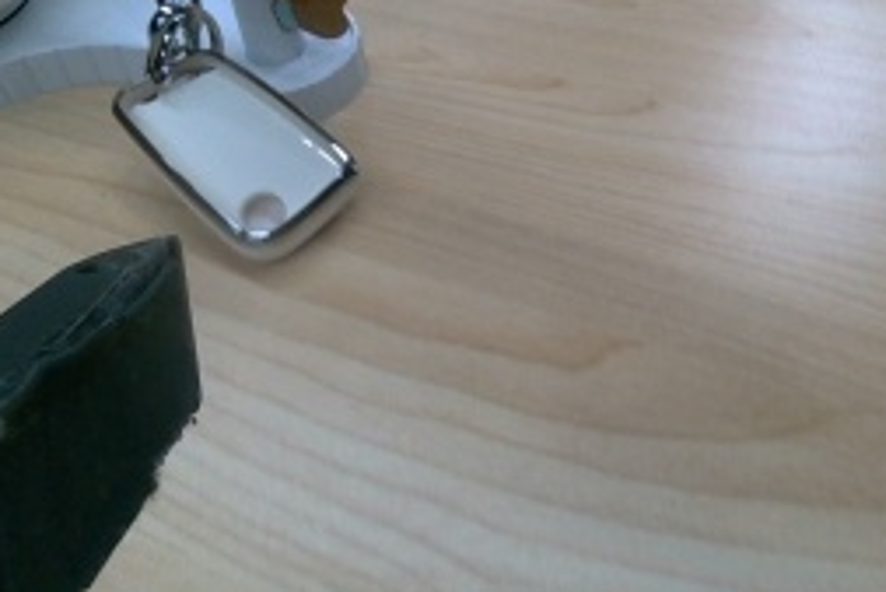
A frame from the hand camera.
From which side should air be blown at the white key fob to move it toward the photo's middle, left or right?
left

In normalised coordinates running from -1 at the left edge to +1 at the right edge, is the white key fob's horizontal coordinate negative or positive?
negative

